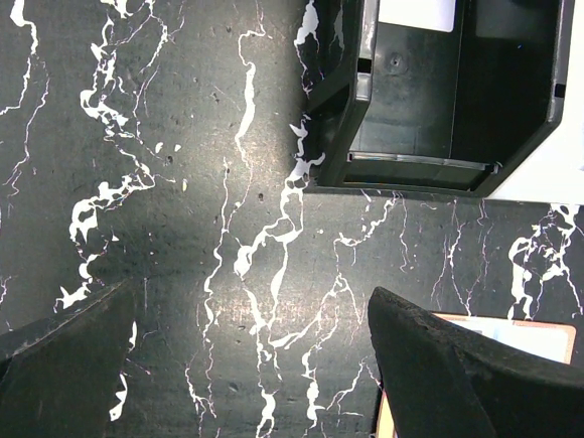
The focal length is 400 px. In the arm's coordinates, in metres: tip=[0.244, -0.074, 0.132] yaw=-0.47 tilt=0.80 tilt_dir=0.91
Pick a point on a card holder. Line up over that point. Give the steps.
Card holder: at (503, 332)
Going straight down, the gripper lands at: (220, 257)
Offset right in the image ≈ 0.218 m
Offset up in the image ≈ -0.063 m
Image right, in the arm's axes = (cos(yaw), sin(yaw)) = (cos(-0.47), sin(-0.47)) = (0.892, -0.453)
Image up, in the arm's axes = (-sin(yaw), cos(yaw)) = (0.453, 0.892)
Move = offset right * image right + offset up * image up = 0.218 * (0.892, -0.453) + (-0.063) * (0.453, 0.892) = (0.166, -0.155) m
Goal = tip + move = (0.244, -0.074) + (0.166, -0.155) = (0.410, -0.229) m
Length of the move = sqrt(0.166^2 + (-0.155)^2) = 0.227 m
Already lined up (within 0.02 m)? 0.227 >= 0.02, so no
